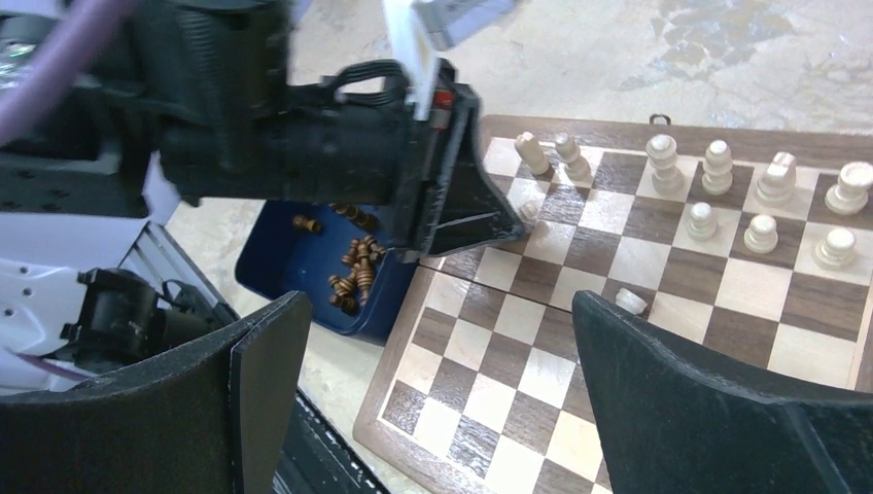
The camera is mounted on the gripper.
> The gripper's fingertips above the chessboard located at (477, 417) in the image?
Yes.
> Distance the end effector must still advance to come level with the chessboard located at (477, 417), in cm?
1.9 cm more.
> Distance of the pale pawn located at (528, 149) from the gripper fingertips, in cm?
The fingertips are 19.6 cm from the pale pawn located at (528, 149).
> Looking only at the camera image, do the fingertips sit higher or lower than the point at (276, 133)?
The fingertips are lower in the camera image.
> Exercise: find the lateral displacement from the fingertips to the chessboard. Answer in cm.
Close to 2.3 cm right.
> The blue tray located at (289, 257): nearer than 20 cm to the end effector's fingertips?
No
